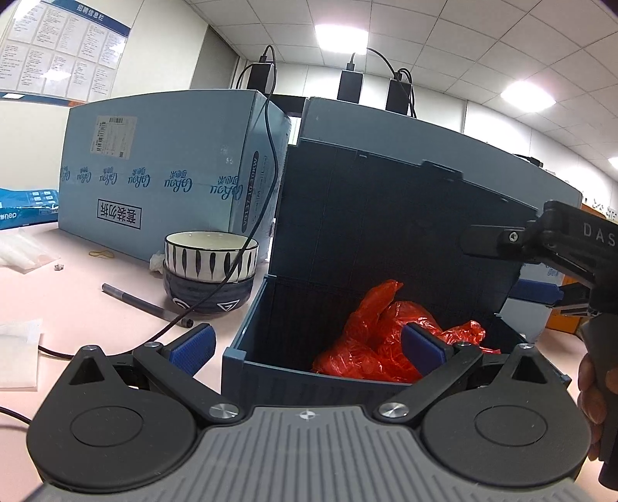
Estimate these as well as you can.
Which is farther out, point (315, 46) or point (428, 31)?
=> Point (315, 46) is the more distant one.
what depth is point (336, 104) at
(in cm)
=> I'd estimate 32 centimeters.
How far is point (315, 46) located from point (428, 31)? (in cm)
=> Somewhere around 149 centimeters.
